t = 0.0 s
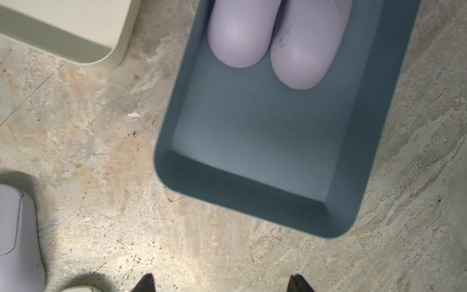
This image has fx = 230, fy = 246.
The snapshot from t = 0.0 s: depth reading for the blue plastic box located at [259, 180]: 24.3cm
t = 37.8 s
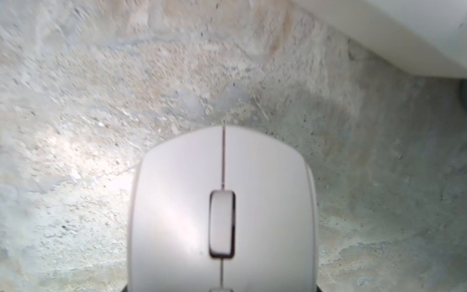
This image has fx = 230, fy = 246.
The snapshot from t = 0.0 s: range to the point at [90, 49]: 20.8cm
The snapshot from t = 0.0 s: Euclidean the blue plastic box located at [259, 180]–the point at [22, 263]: 21.7cm
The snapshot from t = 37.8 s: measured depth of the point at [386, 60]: 14.4cm
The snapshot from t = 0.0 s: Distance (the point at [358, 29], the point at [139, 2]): 22.2cm
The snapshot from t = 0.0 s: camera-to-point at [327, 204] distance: 25.4cm
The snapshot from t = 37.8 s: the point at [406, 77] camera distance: 14.7cm
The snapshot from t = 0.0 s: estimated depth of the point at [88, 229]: 20.9cm
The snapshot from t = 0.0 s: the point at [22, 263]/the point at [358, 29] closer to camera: the point at [22, 263]
